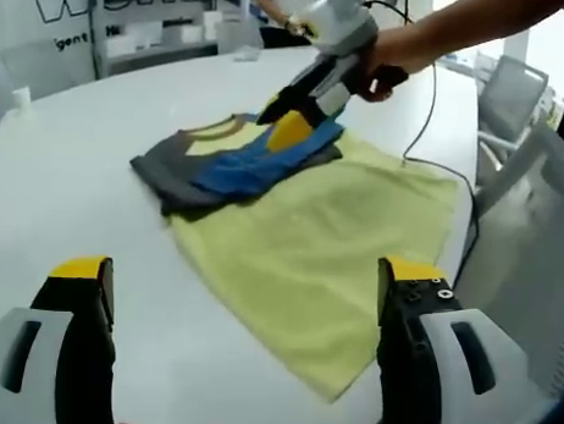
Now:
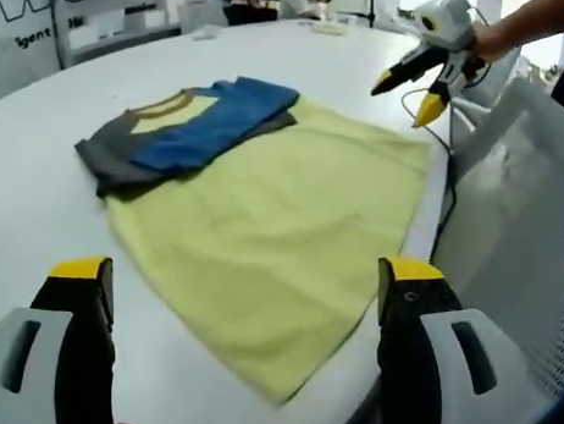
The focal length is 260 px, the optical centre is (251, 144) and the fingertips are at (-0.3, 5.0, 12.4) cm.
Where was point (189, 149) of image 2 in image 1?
[248, 176]
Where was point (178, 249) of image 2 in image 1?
[243, 268]
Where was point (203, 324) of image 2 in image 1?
[267, 332]
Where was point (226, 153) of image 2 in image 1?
[282, 182]
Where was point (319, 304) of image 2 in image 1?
[365, 318]
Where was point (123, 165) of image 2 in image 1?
[184, 186]
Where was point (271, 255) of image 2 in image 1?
[326, 275]
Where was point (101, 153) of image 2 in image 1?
[160, 171]
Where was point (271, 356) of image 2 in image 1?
[325, 359]
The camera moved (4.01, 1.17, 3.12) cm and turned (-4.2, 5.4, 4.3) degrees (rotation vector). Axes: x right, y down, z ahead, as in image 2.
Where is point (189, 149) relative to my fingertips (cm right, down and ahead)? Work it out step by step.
Same point in image 1: (248, 176)
Lens distortion: small
With the camera's turn undone = (248, 176) rotated by (4.2, -5.4, -4.3) degrees = (225, 158)
Parallax in x = 225 − 189 = 36 px
Pixels from centre = 225 − 251 = -26 px
Depth = (focal length × move right − pixels from centre × move ahead) / parallax = (260 × 4.01 − (-26) × 3.12) / 36 = (1042.6 − (-81.12)) / 36 = 1123.72 / 36 = 31.2 cm
Right of the camera = (x − centre x) × depth / focal length = (189 − 251) × 31.2 / 260 = -7.4 cm
Down from the camera = (y − centre y) × depth / focal length = (149 − 144) × 31.2 / 260 = 0.6 cm
Offset = (right, down, depth) − fingertips = (-7.4, 0.6, 31.2) − (-0.3, 5.0, 12.4) = (-7.1, -4.4, 18.8) cm
Between the fingers? no
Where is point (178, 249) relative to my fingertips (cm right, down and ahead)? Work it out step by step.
Same point in image 1: (243, 268)
Lens distortion: too large to triangulate
Depth by eye ≈ 19.7 cm
Right of the camera ≈ -6.0 cm
Down from the camera ≈ 8.7 cm
Offset = (right, down, depth) − fingertips = (-6.0, 8.7, 19.7) − (-0.3, 5.0, 12.4) = (-5.7, 3.7, 7.3) cm
Between the fingers? no
